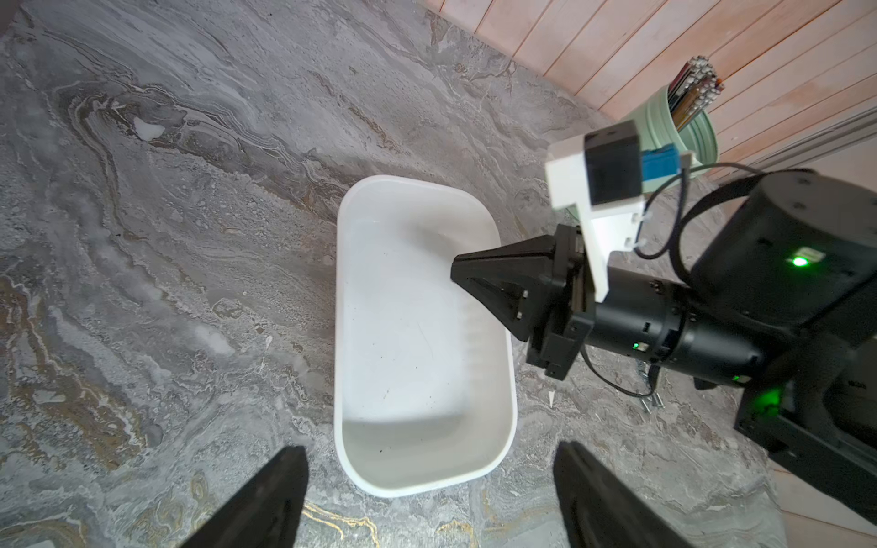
Q1. Is the shallow white box @ (425,375) still farther away than 10 centimeters along the line the tool tip is pointing? Yes or no?
A1. yes

Q2. How far does the shallow white box @ (425,375) sit to either side of the jaws? In cm, please.
A2. 0.6 to the left

